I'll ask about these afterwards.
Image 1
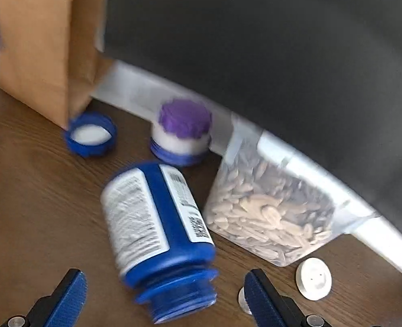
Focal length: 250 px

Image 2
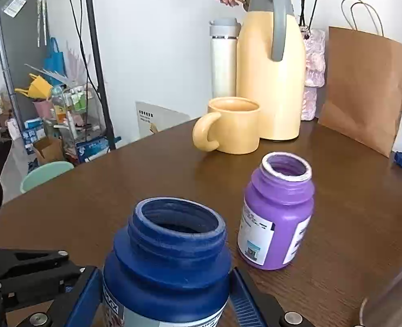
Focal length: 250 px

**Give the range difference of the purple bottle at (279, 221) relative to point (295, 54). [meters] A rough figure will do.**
-0.21

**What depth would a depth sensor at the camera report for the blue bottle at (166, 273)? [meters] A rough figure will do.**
0.09

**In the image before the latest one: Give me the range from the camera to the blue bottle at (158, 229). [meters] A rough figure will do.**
0.13

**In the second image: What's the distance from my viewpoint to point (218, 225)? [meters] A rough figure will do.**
0.10

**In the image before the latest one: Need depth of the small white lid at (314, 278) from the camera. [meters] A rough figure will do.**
0.19

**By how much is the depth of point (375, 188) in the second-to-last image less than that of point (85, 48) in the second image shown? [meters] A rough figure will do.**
1.35

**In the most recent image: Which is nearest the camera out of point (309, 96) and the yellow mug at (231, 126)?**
yellow mug at (231, 126)

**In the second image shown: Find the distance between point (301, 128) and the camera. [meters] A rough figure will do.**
0.54

